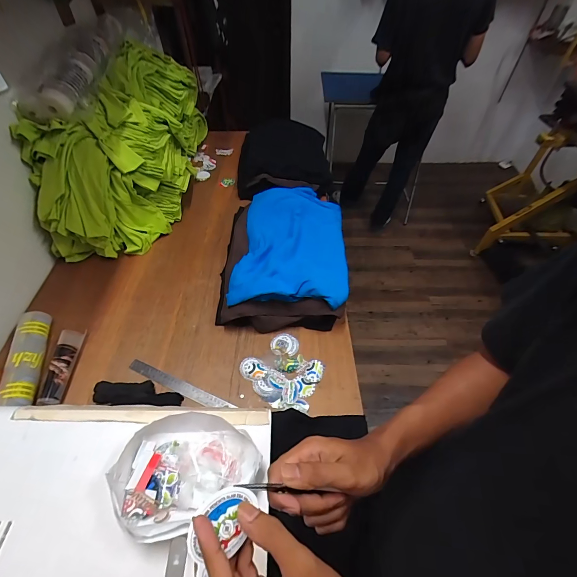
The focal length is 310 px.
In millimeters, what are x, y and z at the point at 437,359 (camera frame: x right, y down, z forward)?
(805, 384, 1681)

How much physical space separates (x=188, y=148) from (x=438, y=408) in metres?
1.321

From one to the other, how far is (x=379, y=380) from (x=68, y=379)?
1322mm

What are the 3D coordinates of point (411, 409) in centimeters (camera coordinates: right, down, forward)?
(14.5, 14.4, 36.8)

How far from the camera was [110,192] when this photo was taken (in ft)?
3.001

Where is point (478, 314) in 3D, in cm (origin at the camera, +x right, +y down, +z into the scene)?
(117.4, 16.3, 192.2)

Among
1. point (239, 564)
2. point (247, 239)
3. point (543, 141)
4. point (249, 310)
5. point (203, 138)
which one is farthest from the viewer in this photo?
point (543, 141)

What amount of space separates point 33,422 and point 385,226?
2391 mm

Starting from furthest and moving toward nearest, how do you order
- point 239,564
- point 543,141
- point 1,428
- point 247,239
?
1. point 543,141
2. point 247,239
3. point 1,428
4. point 239,564

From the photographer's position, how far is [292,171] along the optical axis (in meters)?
1.185

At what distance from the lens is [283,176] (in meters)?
1.185

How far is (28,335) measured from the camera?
2.461 ft

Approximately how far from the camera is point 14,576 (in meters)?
0.401

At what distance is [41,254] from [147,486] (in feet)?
2.764

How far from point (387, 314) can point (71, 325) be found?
1.561 m

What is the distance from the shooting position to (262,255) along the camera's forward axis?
0.910 metres

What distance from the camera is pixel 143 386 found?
711 mm

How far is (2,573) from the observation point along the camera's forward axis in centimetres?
40.3

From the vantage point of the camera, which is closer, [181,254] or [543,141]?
[181,254]

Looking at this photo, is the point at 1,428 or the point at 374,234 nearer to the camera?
the point at 1,428

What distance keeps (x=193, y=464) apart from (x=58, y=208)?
0.806 meters

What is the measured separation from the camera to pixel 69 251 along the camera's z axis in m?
0.960

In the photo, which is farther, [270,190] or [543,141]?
[543,141]
